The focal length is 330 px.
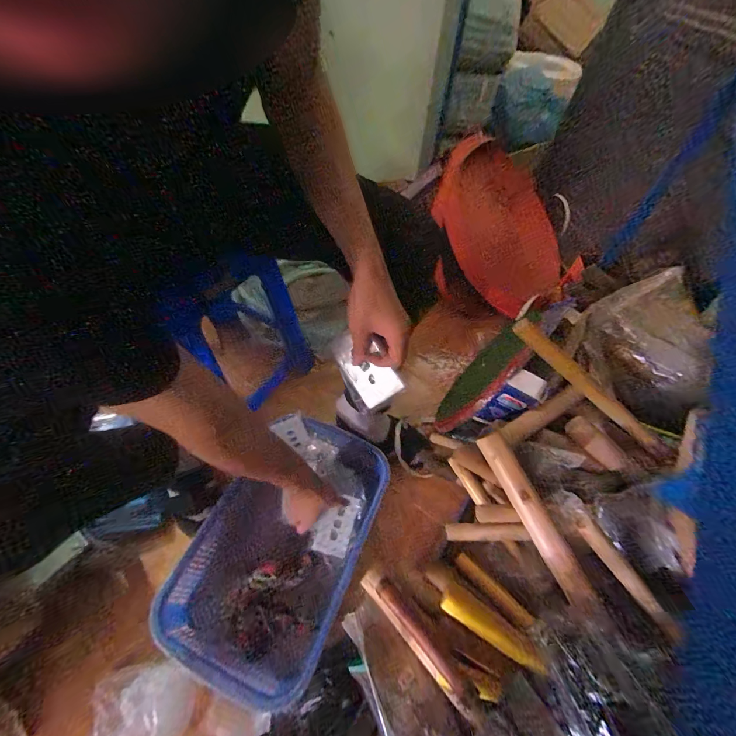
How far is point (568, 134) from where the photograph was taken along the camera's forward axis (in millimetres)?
1217

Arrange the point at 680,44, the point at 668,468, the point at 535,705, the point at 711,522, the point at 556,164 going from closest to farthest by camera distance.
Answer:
1. the point at 535,705
2. the point at 711,522
3. the point at 668,468
4. the point at 680,44
5. the point at 556,164

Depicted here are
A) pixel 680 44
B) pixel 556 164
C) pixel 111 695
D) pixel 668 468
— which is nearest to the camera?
pixel 668 468

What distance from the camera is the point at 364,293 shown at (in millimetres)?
432

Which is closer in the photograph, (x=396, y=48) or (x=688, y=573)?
(x=688, y=573)

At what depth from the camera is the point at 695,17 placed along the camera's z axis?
2.478ft

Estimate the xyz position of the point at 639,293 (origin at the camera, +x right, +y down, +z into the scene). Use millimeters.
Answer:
(562, -154, 680)

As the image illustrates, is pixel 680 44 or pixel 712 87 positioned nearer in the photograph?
pixel 712 87

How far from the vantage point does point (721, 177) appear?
0.624 meters

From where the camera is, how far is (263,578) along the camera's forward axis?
0.617 m

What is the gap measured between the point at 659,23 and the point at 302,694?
5.447ft

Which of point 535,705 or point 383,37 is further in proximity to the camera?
point 383,37

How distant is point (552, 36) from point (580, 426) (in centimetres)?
185.5

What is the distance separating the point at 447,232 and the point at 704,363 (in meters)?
0.736

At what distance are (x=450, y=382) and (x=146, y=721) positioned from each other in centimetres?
89.8

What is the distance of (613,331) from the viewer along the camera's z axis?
0.708 meters

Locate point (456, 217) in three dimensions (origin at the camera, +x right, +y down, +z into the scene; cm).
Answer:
(28.4, -48.5, 105.7)

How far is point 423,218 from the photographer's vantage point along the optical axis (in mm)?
1094

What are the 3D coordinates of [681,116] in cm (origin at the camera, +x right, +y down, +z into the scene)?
(72.4, -58.1, 76.0)

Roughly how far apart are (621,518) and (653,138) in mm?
939

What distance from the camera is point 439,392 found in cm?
97.5

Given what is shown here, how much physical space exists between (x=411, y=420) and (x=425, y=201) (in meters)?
0.710

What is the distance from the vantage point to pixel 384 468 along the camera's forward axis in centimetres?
72.1
